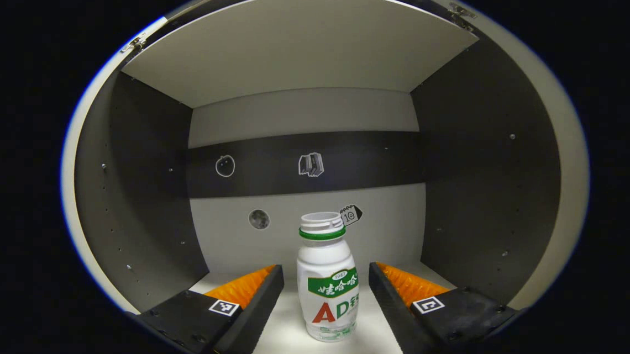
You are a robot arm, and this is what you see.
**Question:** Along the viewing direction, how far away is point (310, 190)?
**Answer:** Close to 11.5 in.

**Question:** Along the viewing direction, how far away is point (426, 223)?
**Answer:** Close to 11.4 in.

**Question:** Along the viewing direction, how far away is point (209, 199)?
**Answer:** Close to 11.6 in.

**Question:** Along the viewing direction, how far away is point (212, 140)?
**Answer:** Close to 11.6 in.

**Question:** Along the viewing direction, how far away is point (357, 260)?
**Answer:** Close to 11.7 in.

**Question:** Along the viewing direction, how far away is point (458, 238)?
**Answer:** Close to 7.6 in.

